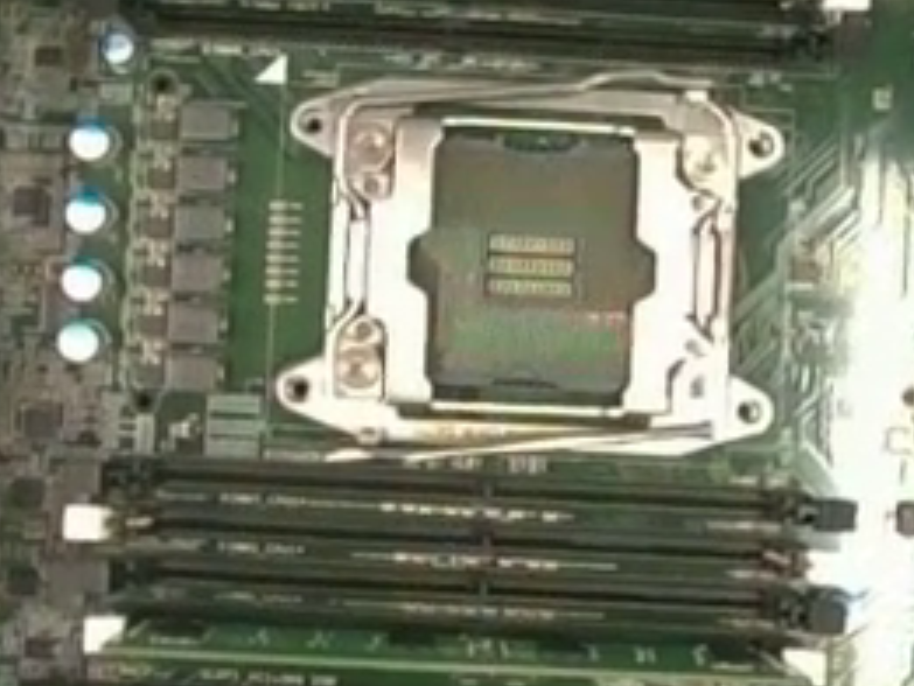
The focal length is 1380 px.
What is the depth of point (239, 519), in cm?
28.8
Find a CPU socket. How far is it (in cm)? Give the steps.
Pixel: (530, 236)
Edge pixels: (329, 259), (728, 267)
Span in the image = √((728 − 329)² + (267 − 259)²) = 399 px
Real span ≈ 8.3 cm
Depth = focal length × real span / span in the image = 1380 × 8.3 / 399 = 28.7 cm
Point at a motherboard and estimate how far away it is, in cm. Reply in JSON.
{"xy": [453, 281], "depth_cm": 28.7}
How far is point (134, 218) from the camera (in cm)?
29.0
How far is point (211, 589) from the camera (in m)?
0.287
